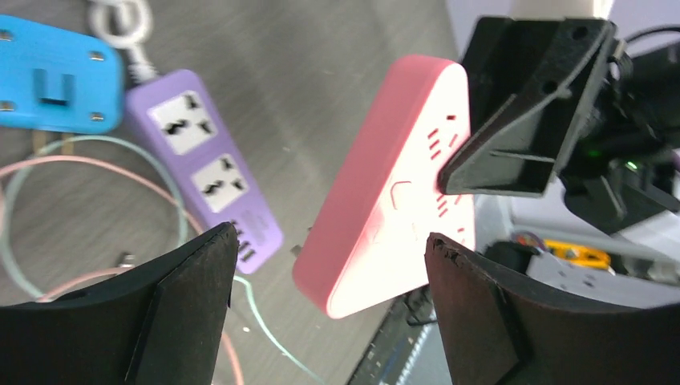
Q: A gripper sweeps horizontally across the image from the right edge to the left edge. Which does it pass first, the purple plastic power strip or the pink charger?
A: the pink charger
Q: Which piece, right or left, would the purple plastic power strip land in if the picture were sliced top to bottom at a point between the purple plastic power strip and the pink charger?
A: left
Q: Which way, right or left, should the blue plug be pushed, as seen from the camera, to bring it to the middle of the picture?
A: right
